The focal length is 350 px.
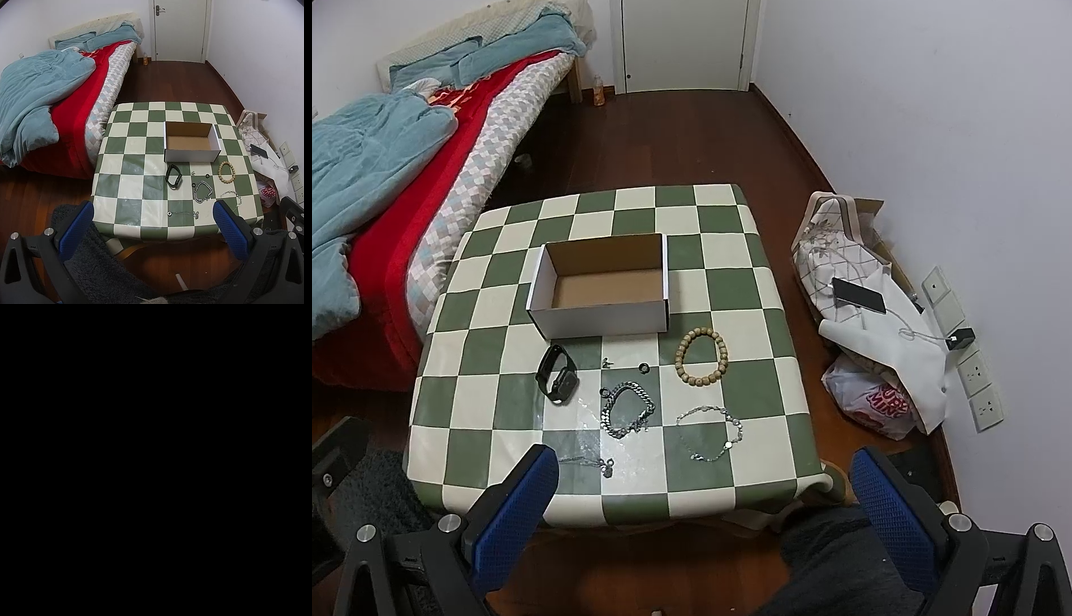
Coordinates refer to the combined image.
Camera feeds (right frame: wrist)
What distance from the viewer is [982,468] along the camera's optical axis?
55.5cm

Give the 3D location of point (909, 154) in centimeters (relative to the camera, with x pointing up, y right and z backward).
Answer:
(47.6, 62.6, -81.0)

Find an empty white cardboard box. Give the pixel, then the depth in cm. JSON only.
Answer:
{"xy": [600, 317], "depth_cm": 42.8}

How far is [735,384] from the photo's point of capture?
1.403 ft

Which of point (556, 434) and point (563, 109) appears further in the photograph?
point (563, 109)

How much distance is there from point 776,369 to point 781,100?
1.847m

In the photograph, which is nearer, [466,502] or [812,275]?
[466,502]

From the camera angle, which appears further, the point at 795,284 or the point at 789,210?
the point at 789,210

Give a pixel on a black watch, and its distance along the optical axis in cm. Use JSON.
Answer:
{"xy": [558, 374], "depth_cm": 42.8}

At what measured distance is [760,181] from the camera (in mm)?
1449

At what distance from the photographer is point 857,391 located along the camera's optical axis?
0.766 metres

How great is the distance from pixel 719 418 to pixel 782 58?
6.599 ft

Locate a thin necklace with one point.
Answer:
(589, 462)

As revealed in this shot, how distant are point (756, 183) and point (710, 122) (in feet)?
2.128

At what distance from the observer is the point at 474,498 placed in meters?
0.322

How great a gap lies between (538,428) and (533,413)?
0.022 meters

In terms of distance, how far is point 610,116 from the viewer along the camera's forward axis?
6.068ft

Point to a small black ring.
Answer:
(643,366)

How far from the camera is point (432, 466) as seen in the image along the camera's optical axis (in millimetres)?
338

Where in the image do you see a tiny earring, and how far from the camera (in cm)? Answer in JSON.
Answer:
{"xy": [607, 363], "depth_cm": 43.7}

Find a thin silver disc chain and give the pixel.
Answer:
(714, 433)

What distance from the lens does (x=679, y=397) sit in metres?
0.416

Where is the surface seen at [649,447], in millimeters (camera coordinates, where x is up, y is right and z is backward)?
(-161, -50, -377)
